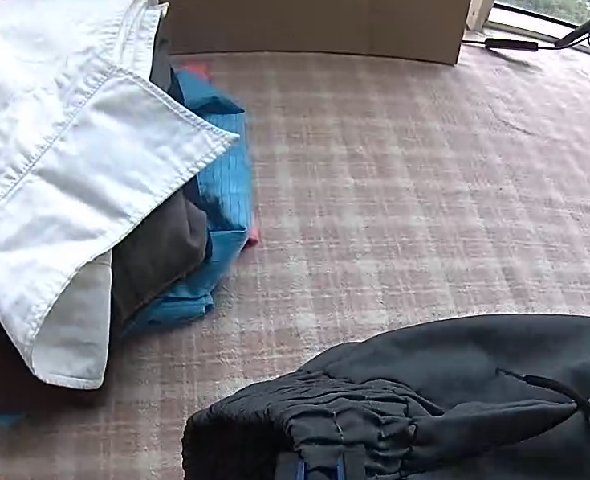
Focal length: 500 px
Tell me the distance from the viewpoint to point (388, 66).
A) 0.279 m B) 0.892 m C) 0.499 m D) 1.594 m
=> C
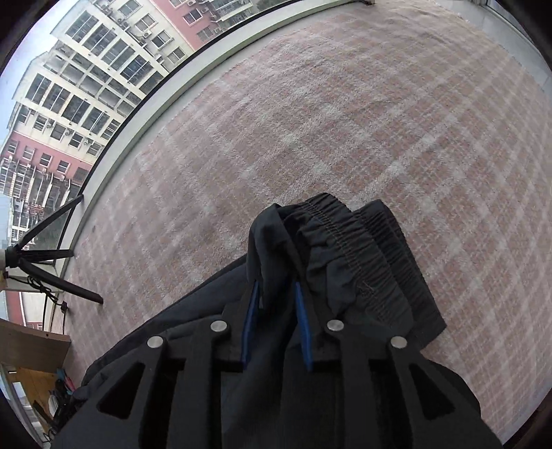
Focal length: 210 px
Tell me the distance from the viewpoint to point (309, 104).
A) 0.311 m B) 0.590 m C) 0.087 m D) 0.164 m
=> D
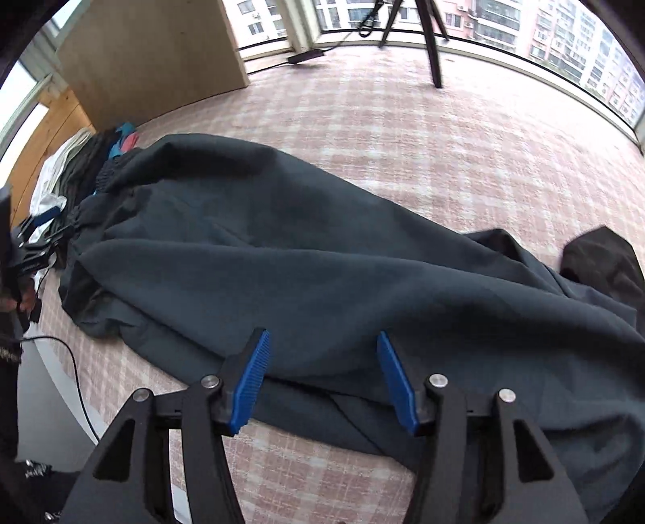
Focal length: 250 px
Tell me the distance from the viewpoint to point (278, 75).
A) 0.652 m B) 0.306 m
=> B
